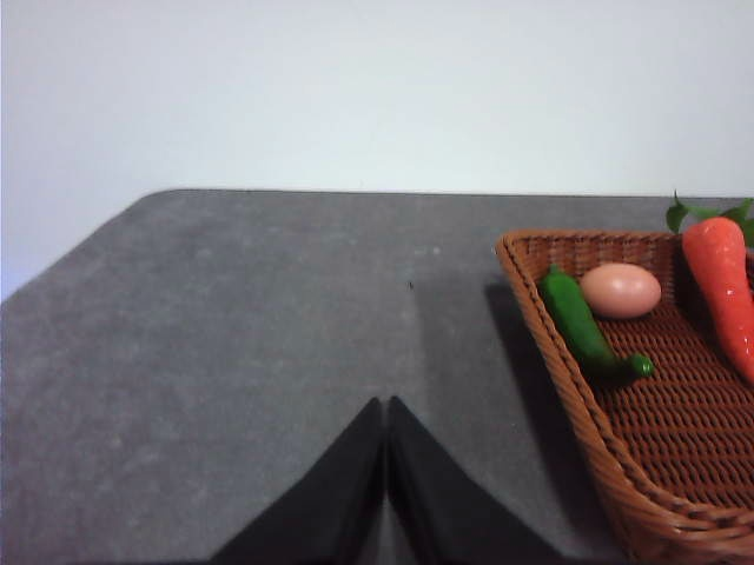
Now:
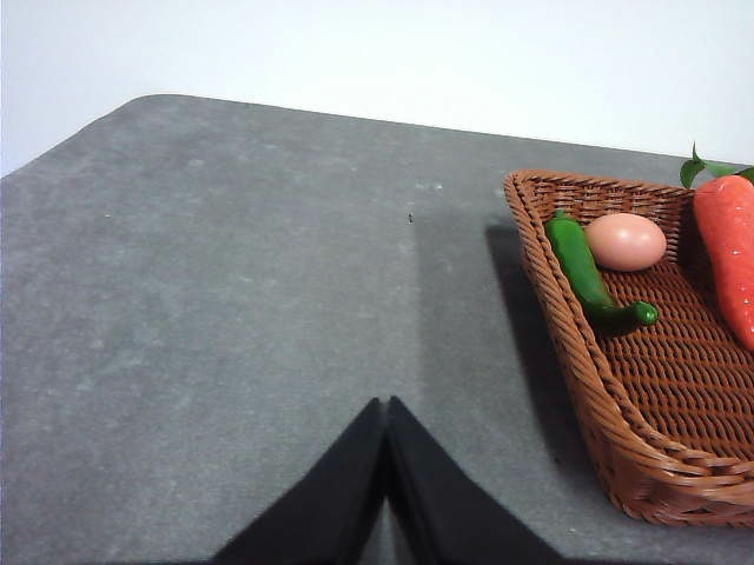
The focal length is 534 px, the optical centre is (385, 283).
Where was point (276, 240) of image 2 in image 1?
[282, 321]
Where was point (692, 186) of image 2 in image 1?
[679, 230]
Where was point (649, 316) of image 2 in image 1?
[645, 368]
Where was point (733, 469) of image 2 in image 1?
[739, 519]
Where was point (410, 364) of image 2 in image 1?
hidden
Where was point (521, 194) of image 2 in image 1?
[512, 256]
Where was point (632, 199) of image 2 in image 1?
[622, 248]
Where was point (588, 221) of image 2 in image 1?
[582, 274]
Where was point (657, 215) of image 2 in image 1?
[650, 261]
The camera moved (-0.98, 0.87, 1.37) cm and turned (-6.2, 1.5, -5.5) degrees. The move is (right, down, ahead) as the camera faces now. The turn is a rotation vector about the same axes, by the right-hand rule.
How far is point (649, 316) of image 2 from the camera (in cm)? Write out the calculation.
Same point in image 1: (645, 368)
Lens distortion: small
Corrected for the turn = (645, 368) rotated by (6.2, -1.5, 5.5) degrees = (618, 332)
Parallax in x = 618 - 649 = -31 px
Pixels from centre = 618 - 385 = 233 px
Depth = (focal length · move right - pixels from centre · move ahead) / parallax = (534 · (-0.98) - 233 · 1.37) / (-31) = (-523.32 - 319.21) / (-31) = -842.53 / (-31) = 27.2 cm
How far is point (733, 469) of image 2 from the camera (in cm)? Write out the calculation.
Same point in image 1: (739, 519)
Lens distortion: small
Corrected for the turn = (739, 519) rotated by (6.2, -1.5, 5.5) degrees = (685, 480)
Parallax in x = 685 - 733 = -48 px
Pixels from centre = 685 - 385 = 300 px
Depth = (focal length · move right - pixels from centre · move ahead) / parallax = (534 · (-0.98) - 300 · 1.37) / (-48) = (-523.32 - 411) / (-48) = -934.32 / (-48) = 19.5 cm
